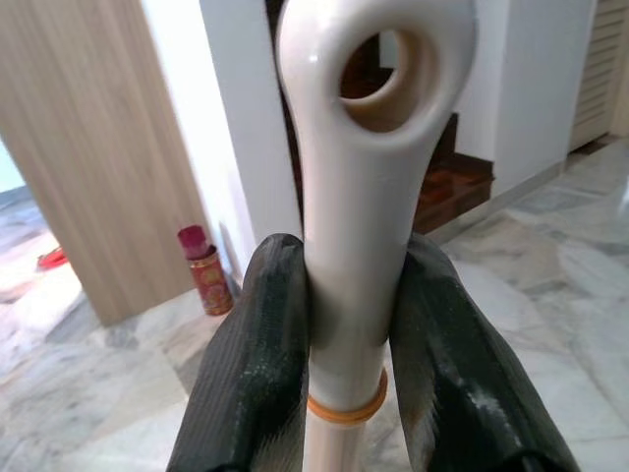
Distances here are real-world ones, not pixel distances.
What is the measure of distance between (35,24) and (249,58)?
22.78 inches

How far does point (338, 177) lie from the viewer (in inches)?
2.55

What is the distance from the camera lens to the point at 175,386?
1.152 m

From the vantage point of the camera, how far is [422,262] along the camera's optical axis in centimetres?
8.2

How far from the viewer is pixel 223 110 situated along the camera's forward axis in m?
0.924

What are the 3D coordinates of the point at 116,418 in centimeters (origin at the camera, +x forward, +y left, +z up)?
(108.1, 54.5, -49.3)

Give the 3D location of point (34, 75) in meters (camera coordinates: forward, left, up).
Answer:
(1.044, 0.738, 0.417)

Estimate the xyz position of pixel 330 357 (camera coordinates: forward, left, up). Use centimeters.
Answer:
(9.1, -0.3, -2.8)

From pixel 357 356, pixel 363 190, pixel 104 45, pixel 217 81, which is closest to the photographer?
pixel 363 190

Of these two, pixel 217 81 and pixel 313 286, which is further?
pixel 217 81

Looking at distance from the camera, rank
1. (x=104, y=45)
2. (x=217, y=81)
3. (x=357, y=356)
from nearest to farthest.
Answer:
(x=357, y=356), (x=217, y=81), (x=104, y=45)

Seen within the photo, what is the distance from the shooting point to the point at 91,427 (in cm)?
106.6

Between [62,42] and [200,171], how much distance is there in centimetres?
48.1

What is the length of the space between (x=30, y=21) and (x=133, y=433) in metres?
1.067

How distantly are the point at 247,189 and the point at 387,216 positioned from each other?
97.9 centimetres

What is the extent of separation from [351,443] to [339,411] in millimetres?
18

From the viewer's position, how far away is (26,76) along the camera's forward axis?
1037 millimetres

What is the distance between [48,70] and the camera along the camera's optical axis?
105.5 cm

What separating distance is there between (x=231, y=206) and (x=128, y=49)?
1.733 feet

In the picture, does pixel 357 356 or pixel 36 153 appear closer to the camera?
pixel 357 356

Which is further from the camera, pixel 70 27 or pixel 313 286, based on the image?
pixel 70 27

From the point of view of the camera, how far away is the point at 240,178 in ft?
3.304

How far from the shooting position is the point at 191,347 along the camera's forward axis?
1.287 metres
